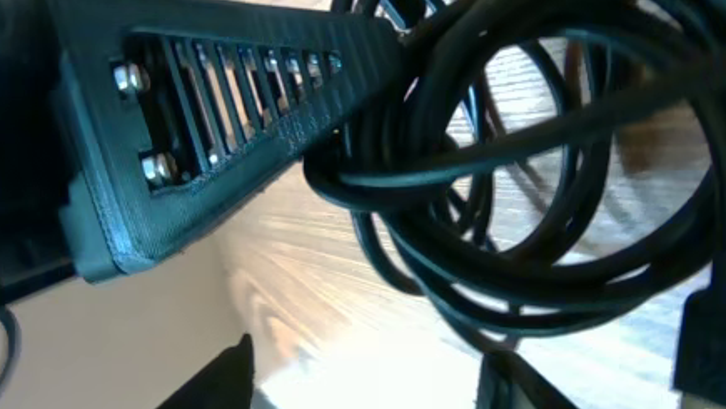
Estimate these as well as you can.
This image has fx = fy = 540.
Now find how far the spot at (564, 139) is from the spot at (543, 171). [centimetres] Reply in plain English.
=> From the spot at (543, 171) to the spot at (564, 139) it is 9.8 centimetres.
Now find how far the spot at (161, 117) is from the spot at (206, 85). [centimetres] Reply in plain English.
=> From the spot at (206, 85) to the spot at (161, 117) it is 1.2 centimetres.
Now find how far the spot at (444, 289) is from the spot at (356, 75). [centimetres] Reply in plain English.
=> From the spot at (356, 75) to the spot at (444, 289) it is 5.9 centimetres.
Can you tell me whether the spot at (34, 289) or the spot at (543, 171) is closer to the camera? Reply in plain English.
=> Of the spot at (34, 289) and the spot at (543, 171), the camera is closer to the spot at (34, 289).
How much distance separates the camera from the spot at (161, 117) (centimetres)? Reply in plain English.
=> The distance from the camera to the spot at (161, 117) is 12.2 centimetres.
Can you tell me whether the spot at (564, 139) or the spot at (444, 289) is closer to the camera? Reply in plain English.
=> In the comparison between the spot at (564, 139) and the spot at (444, 289), the closer to the camera is the spot at (564, 139).
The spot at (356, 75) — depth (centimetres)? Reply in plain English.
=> The distance between the lens and the spot at (356, 75) is 12.8 centimetres.
